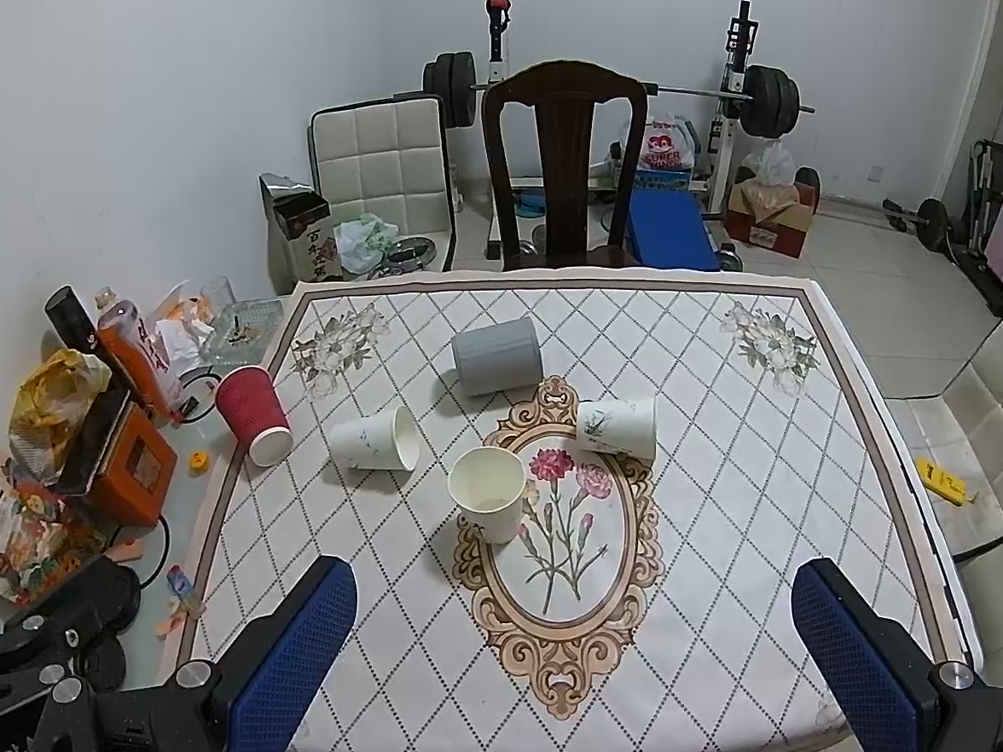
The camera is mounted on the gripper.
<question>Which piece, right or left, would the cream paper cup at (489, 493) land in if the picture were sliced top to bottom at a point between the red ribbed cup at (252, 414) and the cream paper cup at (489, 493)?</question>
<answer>right</answer>
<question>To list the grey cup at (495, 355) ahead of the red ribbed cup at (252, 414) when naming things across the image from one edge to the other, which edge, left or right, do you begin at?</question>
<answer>right</answer>
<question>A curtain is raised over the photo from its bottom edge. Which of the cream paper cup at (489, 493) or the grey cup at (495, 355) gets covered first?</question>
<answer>the cream paper cup</answer>
